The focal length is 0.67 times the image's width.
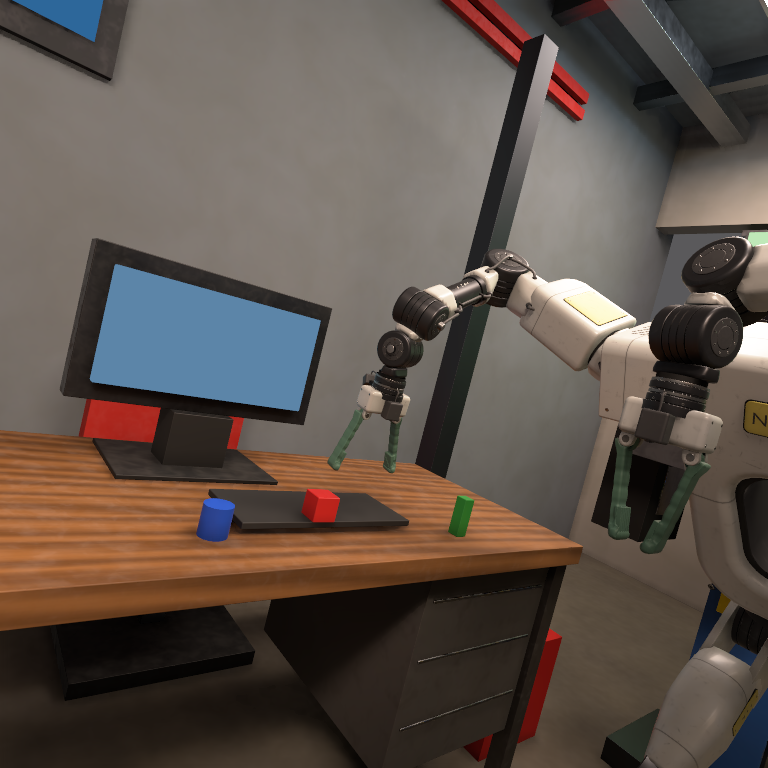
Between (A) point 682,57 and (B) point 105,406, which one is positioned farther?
(A) point 682,57

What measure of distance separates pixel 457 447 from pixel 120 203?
2180 millimetres

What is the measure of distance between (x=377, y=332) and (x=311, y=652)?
159.3cm

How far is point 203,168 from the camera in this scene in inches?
78.83

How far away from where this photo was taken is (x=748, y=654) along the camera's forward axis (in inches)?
62.79

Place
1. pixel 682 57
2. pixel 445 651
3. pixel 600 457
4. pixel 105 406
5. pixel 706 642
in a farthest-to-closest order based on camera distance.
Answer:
pixel 600 457 → pixel 682 57 → pixel 105 406 → pixel 445 651 → pixel 706 642

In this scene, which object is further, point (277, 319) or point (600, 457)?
point (600, 457)

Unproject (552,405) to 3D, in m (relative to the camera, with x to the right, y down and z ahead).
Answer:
(1.194, 0.152, 3.717)

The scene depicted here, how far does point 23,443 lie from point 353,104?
193.6 centimetres

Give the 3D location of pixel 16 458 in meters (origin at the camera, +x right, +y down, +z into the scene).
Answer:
(-0.707, 0.143, 1.008)

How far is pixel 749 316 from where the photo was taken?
0.616m

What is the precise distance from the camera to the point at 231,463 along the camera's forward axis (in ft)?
4.284

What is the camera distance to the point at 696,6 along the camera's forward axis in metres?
2.854

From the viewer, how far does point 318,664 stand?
1.384m

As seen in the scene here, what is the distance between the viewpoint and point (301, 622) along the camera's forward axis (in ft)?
4.829

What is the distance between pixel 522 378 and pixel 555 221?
101.9 cm

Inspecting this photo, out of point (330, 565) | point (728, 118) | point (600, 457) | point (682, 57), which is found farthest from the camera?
point (600, 457)

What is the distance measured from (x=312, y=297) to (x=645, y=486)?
1554 millimetres

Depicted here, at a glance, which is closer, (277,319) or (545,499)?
(277,319)

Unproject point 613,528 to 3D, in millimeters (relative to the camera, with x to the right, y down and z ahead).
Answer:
(282, 177, 644)

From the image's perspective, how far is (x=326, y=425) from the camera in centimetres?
258.1

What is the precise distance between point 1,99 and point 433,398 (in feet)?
5.809

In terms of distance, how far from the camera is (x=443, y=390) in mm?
2164
